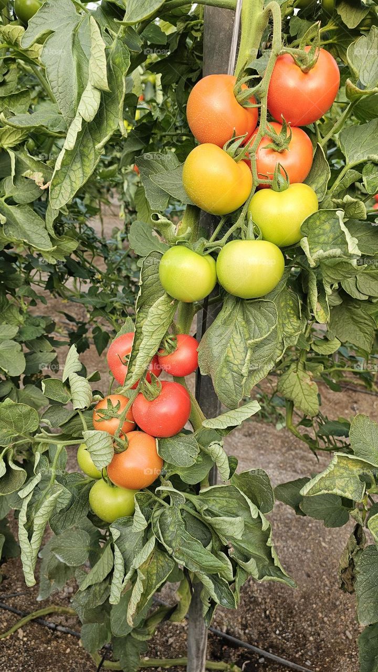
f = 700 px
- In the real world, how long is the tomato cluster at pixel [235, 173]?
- 264 millimeters
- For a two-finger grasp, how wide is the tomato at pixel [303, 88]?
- 72 millimeters
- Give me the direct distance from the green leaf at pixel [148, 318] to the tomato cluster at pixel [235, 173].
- 160 millimeters
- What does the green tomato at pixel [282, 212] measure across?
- 62 millimeters
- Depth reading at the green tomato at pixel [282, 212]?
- 665 millimeters
